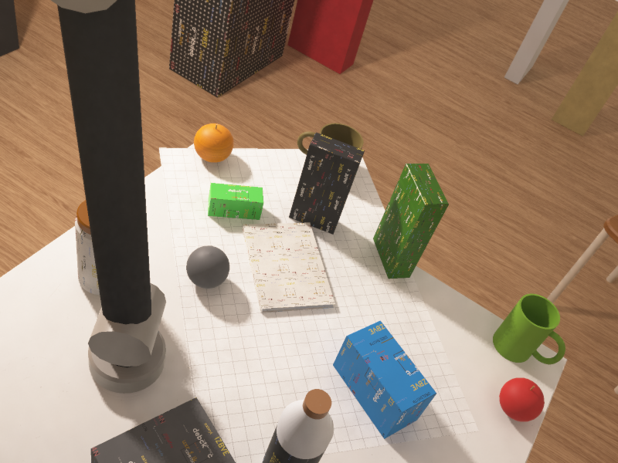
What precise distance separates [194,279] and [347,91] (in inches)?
90.16

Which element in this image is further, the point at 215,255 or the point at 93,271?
the point at 215,255

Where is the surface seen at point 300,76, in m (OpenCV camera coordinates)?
(-0.043, -0.742, 3.114)

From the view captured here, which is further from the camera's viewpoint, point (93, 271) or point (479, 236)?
point (479, 236)

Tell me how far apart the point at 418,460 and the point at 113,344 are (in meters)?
0.44

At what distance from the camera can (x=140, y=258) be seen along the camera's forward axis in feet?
2.36

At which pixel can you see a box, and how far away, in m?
(325, 182), 1.082 m

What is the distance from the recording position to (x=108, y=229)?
0.67 meters

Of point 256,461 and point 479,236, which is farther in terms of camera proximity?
point 479,236

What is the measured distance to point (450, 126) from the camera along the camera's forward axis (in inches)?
122.60

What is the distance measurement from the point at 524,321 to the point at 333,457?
361mm

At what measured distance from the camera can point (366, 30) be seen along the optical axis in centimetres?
355.8

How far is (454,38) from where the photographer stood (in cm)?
372.3

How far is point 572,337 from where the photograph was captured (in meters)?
2.37

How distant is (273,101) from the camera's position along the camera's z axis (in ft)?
9.63

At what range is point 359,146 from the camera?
1.25 meters

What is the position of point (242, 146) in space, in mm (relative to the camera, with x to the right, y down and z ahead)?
(-275, -352, 2680)

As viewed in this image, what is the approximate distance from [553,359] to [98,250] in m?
0.71
